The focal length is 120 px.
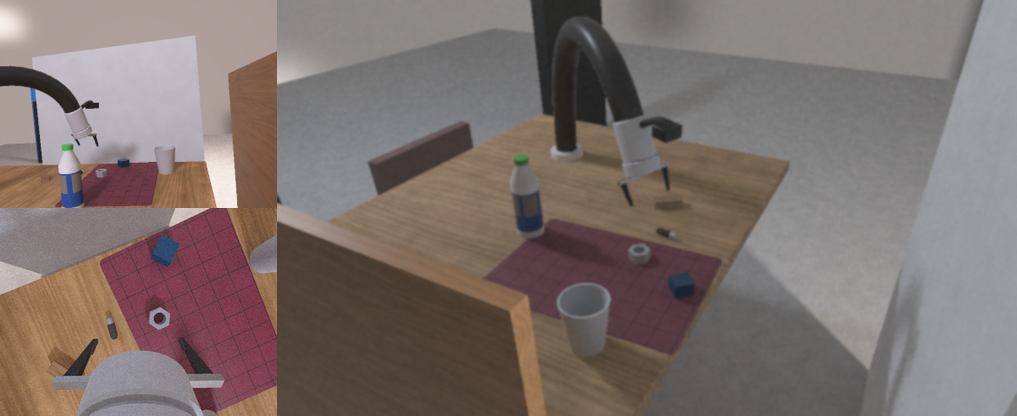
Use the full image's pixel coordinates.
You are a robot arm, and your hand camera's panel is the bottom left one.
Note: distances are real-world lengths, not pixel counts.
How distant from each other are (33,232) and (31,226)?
0.04 m

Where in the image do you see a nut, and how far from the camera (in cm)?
(164,321), 24.2 cm

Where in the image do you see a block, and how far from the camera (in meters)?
[165, 251], 0.222 meters

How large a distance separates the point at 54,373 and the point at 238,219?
1.589 ft

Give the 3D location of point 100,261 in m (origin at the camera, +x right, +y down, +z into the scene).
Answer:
(-0.078, -0.104, 0.248)

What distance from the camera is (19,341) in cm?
25.7

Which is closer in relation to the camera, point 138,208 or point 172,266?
point 172,266

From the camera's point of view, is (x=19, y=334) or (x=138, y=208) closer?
(x=19, y=334)

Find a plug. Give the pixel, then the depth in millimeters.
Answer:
(112,329), 242 millimeters

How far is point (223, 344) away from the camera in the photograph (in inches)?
10.28

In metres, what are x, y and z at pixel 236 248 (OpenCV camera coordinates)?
(0.201, -0.130, 0.249)

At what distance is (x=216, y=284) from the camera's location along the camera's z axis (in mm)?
253

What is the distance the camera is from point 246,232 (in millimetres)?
248

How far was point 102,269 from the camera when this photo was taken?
0.817 feet

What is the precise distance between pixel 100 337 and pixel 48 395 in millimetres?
173

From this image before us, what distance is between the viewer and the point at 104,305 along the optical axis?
10.01 inches

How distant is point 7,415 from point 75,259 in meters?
0.88

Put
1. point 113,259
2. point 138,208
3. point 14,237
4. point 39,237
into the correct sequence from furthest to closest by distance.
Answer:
point 138,208 > point 39,237 > point 14,237 > point 113,259

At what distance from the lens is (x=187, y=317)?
0.26 m

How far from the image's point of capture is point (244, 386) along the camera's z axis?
0.27 meters
